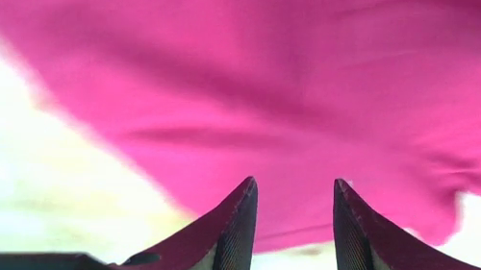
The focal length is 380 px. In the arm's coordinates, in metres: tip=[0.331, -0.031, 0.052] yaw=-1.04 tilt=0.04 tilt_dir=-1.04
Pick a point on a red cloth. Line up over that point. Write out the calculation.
Red cloth: at (400, 50)
Spot straight below the gripper: (291, 113)
Gap right in the picture: about 0.044 m
Gap up in the picture: about 0.035 m
Picture right, in the arm's axes = (cos(yaw), sin(yaw)) = (cos(-1.04), sin(-1.04)) = (0.506, -0.862)
Picture up, in the arm's axes = (-sin(yaw), cos(yaw)) = (0.862, 0.506)
Move = gap right * picture right + gap up * picture up = 0.044 * (0.506, -0.862) + 0.035 * (0.862, 0.506) = (0.052, -0.020) m
Target = tip + move = (0.331, -0.031) + (0.052, -0.020) = (0.383, -0.051) m
Length of the move = sqrt(0.052^2 + (-0.020)^2) = 0.056 m
Lined up already (within 0.02 m)? 0.056 >= 0.02, so no
